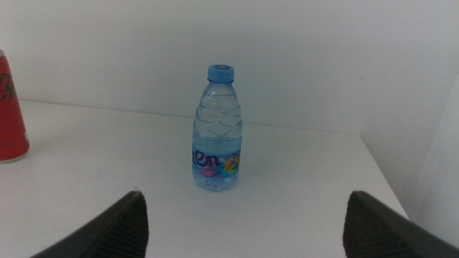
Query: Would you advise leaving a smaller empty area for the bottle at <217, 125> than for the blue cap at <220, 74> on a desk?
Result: No
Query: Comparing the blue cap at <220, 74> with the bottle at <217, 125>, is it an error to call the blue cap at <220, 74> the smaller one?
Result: No
